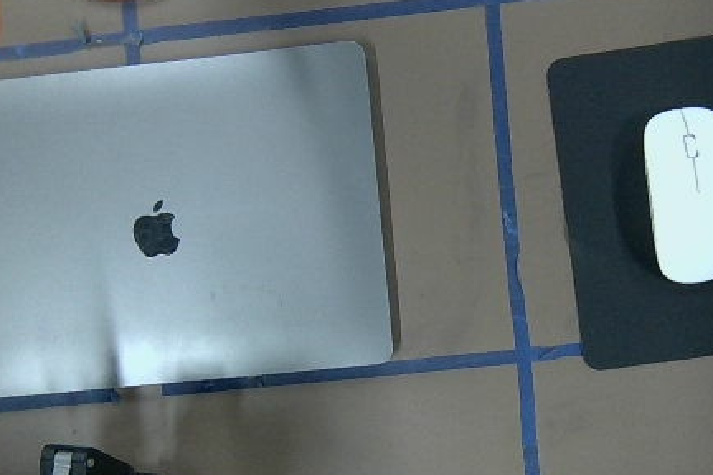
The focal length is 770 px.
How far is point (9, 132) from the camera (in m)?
0.507
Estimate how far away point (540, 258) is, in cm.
50.8
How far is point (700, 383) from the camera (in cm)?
51.0
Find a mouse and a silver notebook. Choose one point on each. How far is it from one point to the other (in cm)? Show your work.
Mouse: pixel (695, 192), depth ≈ 48.2 cm
Silver notebook: pixel (146, 225), depth ≈ 50.8 cm
Difference in the image plane ≈ 35.5 cm
Depth difference = 50.8 − 48.2 = 2.6 cm
Straight-line distance = √(difference in the image plane² + depth difference²) = √(35.5² + 2.6²) = 35.6 cm
